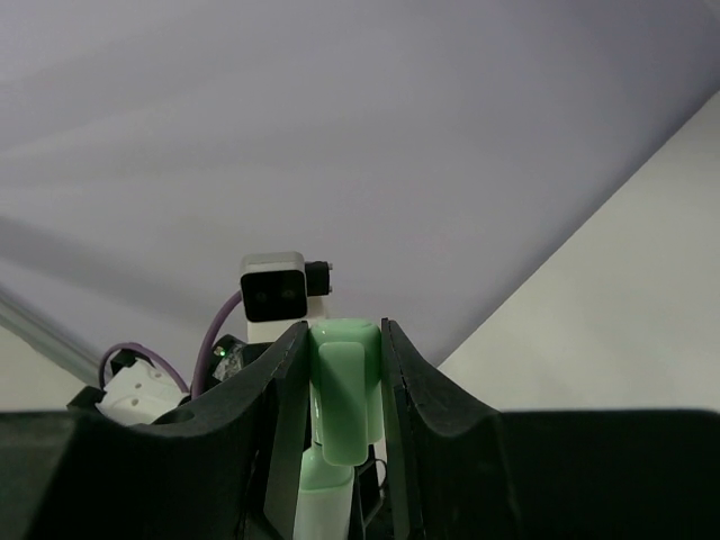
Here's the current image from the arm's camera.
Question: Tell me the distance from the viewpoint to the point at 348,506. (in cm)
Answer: About 17.3 centimeters

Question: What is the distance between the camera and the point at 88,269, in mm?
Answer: About 714 millimeters

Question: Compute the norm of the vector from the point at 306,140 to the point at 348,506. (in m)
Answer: About 0.573 meters

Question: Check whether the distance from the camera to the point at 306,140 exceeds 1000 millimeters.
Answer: No

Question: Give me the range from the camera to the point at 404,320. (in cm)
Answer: About 75.6 centimeters

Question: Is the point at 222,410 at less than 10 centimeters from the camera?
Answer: Yes

